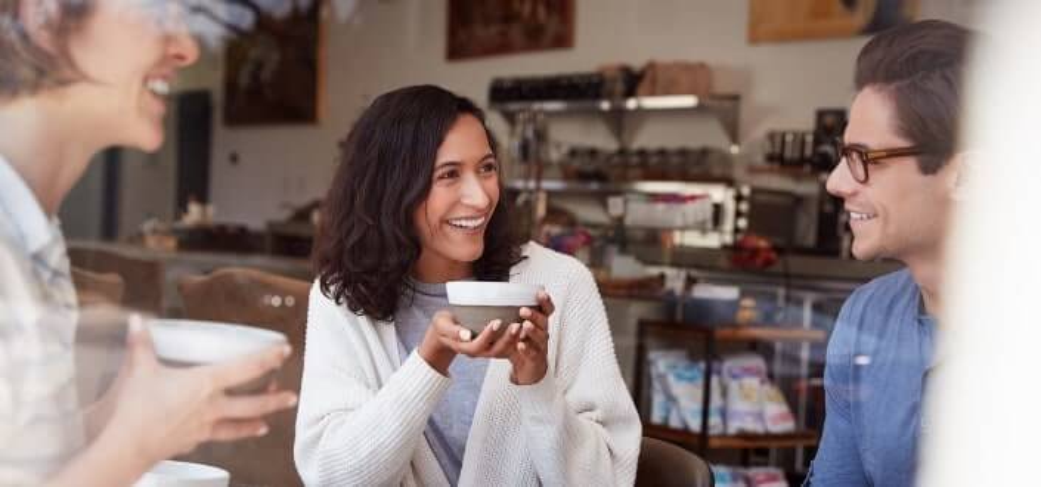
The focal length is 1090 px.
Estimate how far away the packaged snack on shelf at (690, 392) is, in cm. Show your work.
Endpoints: (693, 361), (711, 433)
True size ≈ 18.1 cm
Apparent size = sqrt((711 - 693)^2 + (433 - 361)^2) = 74 px
Depth = focal length * true size / apparent size = 1090 * 18.1 / 74 = 266.6 cm
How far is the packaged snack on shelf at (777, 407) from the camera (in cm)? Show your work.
Endpoints: (770, 381), (782, 433)
True size ≈ 11.7 cm
Apparent size = sqrt((782 - 770)^2 + (433 - 381)^2) = 53 px
Depth = focal length * true size / apparent size = 1090 * 11.7 / 53 = 240.6 cm
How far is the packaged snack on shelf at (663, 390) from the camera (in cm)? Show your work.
Endpoints: (669, 350), (667, 425)
True size ≈ 19.2 cm
Apparent size = sqrt((669 - 667)^2 + (425 - 350)^2) = 75 px
Depth = focal length * true size / apparent size = 1090 * 19.2 / 75 = 279.0 cm
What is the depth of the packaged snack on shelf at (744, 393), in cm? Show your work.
Endpoints: (745, 353), (746, 433)
True size ≈ 19.4 cm
Apparent size = sqrt((746 - 745)^2 + (433 - 353)^2) = 80 px
Depth = focal length * true size / apparent size = 1090 * 19.4 / 80 = 264.3 cm
